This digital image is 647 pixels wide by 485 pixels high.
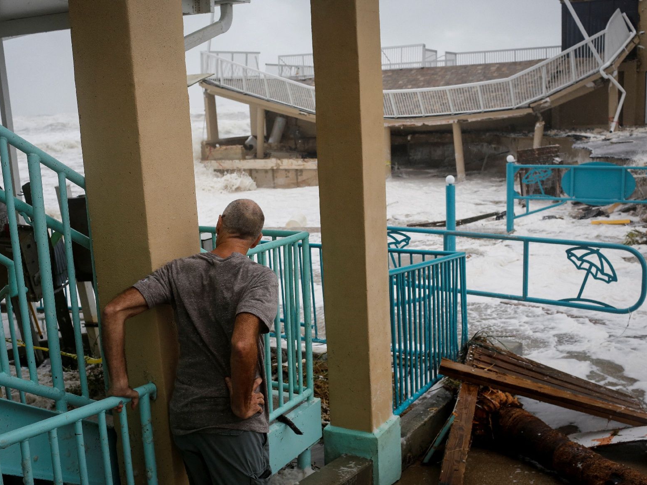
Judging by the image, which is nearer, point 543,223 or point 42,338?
point 42,338

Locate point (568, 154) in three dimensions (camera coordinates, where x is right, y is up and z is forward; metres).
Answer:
(7.17, 2.57, 18.41)

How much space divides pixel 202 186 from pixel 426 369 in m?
17.3

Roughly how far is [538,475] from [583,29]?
17.6 meters

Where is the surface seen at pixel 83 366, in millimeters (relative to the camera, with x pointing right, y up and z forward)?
(-1073, -553, 2755)

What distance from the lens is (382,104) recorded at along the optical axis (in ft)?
12.0

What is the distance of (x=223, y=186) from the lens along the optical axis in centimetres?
2134

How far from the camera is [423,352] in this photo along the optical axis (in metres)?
4.95

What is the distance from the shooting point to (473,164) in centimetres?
2376

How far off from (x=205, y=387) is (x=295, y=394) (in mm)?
1291

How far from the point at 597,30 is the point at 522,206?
9.16 metres

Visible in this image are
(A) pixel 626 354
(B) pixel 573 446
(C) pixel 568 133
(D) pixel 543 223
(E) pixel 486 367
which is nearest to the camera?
(B) pixel 573 446

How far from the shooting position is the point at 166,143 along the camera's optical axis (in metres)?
2.68

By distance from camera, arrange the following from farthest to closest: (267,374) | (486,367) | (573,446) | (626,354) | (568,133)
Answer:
(568,133) > (626,354) > (486,367) > (573,446) > (267,374)

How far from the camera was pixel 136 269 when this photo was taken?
8.73ft

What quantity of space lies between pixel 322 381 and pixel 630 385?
264cm

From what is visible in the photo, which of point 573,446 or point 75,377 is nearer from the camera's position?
point 573,446

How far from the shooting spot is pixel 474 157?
23.9 metres

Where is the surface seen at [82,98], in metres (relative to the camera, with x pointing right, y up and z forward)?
(-1.03, 0.61, 2.63)

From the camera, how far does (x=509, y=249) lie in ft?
35.3

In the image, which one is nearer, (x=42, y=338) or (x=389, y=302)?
(x=389, y=302)

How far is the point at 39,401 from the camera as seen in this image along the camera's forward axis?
4956 mm

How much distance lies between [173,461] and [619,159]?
1416 cm
